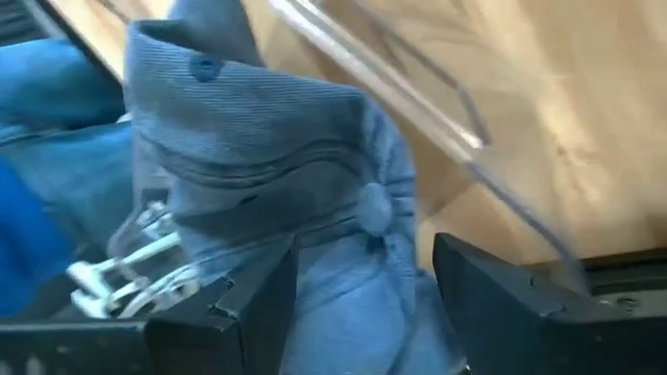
How should the jaws travel relative to themselves to get to the button seen at column 204, row 66? -> left: 5.7 cm; up: 5.4 cm; forward: 2.8 cm
how far from the cloth seen at column 278, row 147 are the gripper tips right now -> 5.2 cm
